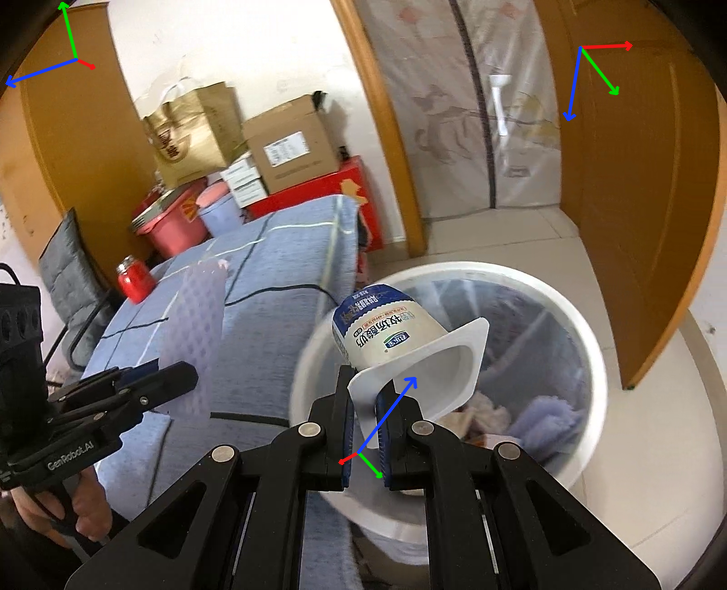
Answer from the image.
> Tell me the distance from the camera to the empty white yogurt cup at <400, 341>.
Its depth is about 11.4 cm.
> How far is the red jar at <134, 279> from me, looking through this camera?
48.6 cm, roughly.
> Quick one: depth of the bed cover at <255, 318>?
The bed cover at <255, 318> sits about 29.7 cm away.
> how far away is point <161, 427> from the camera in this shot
I'd estimate 22.1 cm.
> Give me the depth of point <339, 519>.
Close to 16.5 cm.
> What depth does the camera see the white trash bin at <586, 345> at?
Looks like 15.6 cm.
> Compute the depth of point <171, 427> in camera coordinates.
It's 21.7 cm away.
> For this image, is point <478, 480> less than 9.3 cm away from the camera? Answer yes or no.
yes
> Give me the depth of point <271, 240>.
42.4 cm.
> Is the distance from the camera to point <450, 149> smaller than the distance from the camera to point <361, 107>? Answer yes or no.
no
